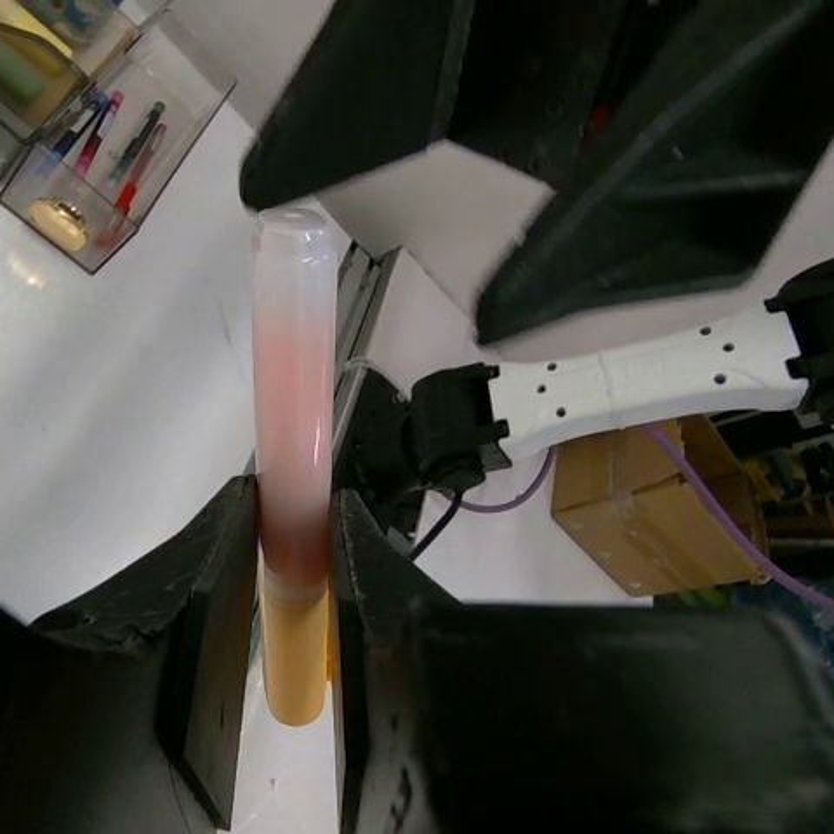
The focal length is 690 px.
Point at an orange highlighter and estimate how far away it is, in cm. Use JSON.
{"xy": [294, 332], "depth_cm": 11.6}
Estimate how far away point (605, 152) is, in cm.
11.4
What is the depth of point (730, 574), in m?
0.792
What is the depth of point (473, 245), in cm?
75.8
